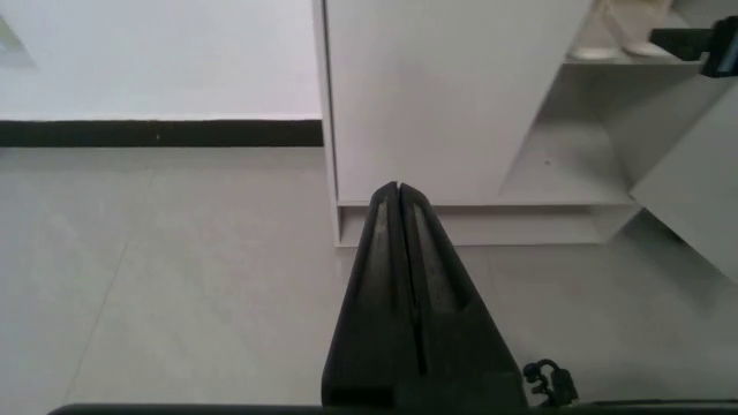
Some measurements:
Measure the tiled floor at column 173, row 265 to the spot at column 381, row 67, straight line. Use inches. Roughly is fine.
In the real scene, the tiled floor at column 173, row 265 and the spot at column 381, row 67 are separated by 22 inches, point to point.

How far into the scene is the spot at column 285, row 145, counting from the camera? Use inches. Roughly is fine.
The spot at column 285, row 145 sits 34 inches from the camera.

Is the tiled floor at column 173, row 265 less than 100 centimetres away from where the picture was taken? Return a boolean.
True

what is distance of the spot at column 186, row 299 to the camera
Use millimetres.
The spot at column 186, row 299 is at a depth of 672 millimetres.

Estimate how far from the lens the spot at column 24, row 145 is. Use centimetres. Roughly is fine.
The camera is separated from the spot at column 24, row 145 by 83 centimetres.

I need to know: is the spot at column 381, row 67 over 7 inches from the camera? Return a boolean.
True

